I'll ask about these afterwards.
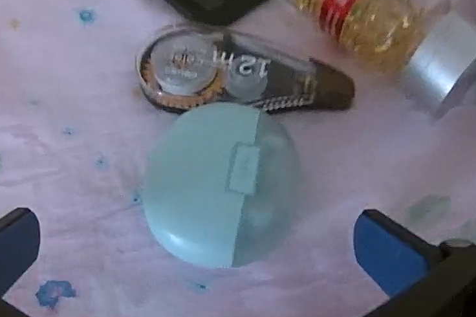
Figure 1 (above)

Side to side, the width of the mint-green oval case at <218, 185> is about 0.051 metres.
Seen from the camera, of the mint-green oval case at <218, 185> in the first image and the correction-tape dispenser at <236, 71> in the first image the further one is the correction-tape dispenser.
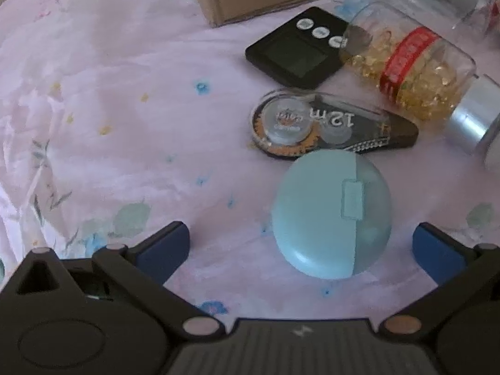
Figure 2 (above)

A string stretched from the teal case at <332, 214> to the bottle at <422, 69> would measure 0.085 metres.
